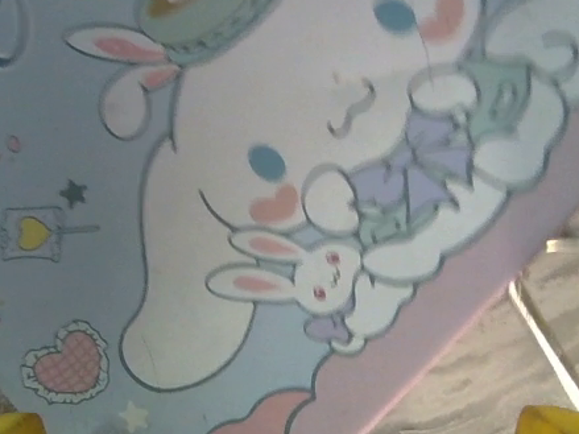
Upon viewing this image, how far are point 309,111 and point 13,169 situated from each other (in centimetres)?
6.4

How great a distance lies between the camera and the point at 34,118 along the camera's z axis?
0.351 ft

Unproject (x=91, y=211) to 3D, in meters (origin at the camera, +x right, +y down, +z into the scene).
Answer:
(-0.041, -0.001, 0.105)

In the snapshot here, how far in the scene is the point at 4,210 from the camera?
0.11 metres

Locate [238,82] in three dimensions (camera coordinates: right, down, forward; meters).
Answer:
(-0.010, -0.026, 0.100)

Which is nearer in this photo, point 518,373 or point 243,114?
point 243,114

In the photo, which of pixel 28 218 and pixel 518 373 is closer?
pixel 28 218

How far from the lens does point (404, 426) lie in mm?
159

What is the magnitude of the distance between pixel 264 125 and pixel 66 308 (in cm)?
5.6

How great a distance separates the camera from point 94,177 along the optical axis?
0.10m

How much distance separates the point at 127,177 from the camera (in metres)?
0.10

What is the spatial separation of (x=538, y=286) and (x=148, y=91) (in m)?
0.12

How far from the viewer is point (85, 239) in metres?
0.10

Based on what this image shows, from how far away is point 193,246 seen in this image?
0.10m

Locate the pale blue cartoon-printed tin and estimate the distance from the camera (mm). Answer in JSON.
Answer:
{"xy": [238, 191], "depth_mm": 99}

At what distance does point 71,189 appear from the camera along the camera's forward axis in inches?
4.15

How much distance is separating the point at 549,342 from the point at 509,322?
0.01 metres
